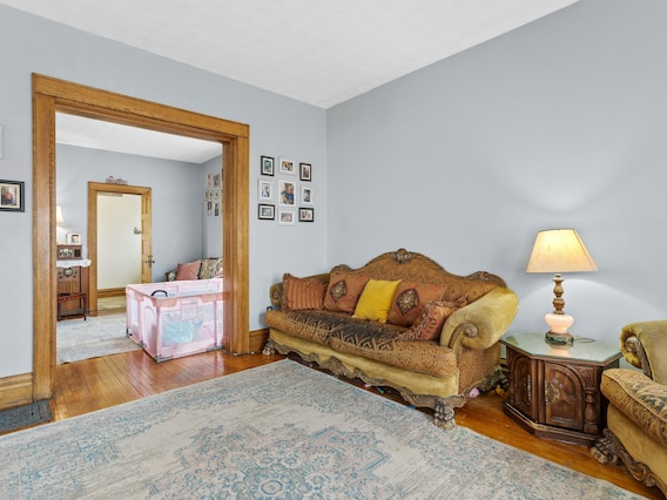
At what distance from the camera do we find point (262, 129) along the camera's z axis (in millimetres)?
4114

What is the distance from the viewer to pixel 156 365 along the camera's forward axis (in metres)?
3.56

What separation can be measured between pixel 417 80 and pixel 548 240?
2166 millimetres

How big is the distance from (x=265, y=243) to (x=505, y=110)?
2721 mm

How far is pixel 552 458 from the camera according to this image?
6.69 ft

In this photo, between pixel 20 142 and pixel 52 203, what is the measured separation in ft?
1.60

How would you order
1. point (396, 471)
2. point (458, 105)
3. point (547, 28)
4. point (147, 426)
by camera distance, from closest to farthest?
point (396, 471) < point (147, 426) < point (547, 28) < point (458, 105)

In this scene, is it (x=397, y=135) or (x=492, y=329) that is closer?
(x=492, y=329)

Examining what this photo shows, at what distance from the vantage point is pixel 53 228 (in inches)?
111

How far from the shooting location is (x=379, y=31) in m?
3.02

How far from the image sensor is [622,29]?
2508 millimetres

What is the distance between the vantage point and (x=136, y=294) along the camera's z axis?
430 centimetres

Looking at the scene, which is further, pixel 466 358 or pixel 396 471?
pixel 466 358

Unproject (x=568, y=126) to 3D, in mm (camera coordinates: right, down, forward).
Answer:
(1761, -929, 2764)

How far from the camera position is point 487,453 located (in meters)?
2.07

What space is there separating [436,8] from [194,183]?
5905mm

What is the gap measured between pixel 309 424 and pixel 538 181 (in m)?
2.53

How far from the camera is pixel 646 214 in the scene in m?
2.43

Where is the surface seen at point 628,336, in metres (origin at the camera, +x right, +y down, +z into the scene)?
(1.68, 0.49, 2.11)

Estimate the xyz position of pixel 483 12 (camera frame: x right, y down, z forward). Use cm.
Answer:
(114, -182, 279)

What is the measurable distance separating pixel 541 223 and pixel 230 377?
2.92 m

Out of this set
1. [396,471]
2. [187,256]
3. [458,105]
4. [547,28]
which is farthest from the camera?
[187,256]

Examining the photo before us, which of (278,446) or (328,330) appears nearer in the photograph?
(278,446)
